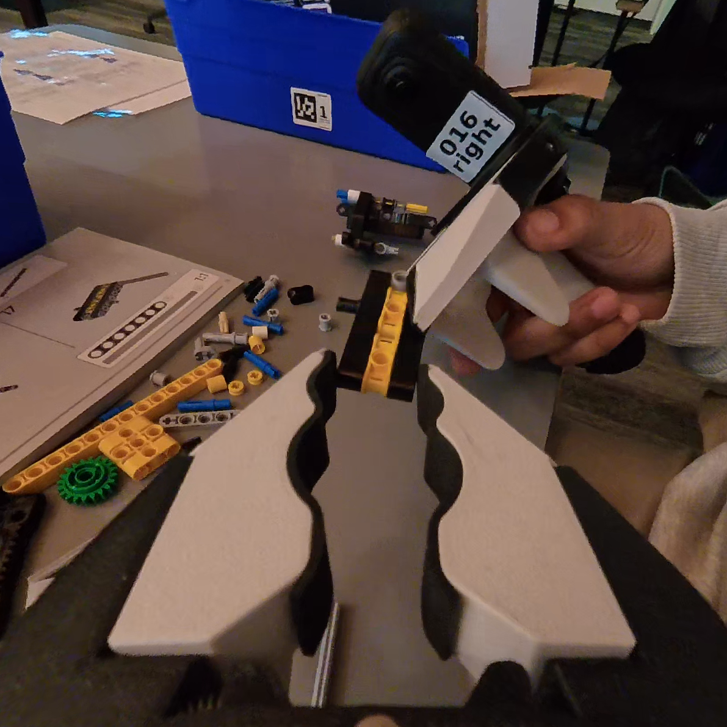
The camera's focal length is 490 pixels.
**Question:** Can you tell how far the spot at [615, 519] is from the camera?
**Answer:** 7.8 centimeters

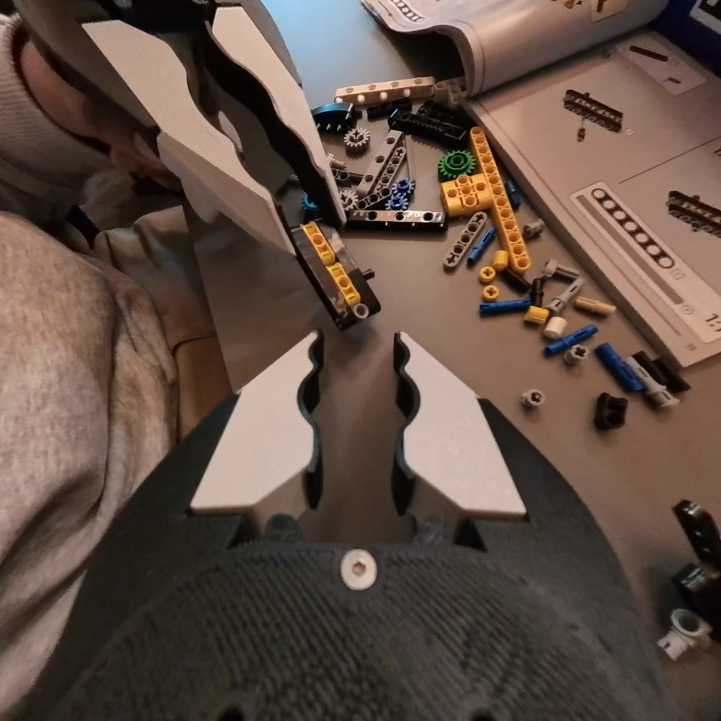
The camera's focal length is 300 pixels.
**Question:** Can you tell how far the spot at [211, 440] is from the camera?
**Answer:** 7.8 centimeters

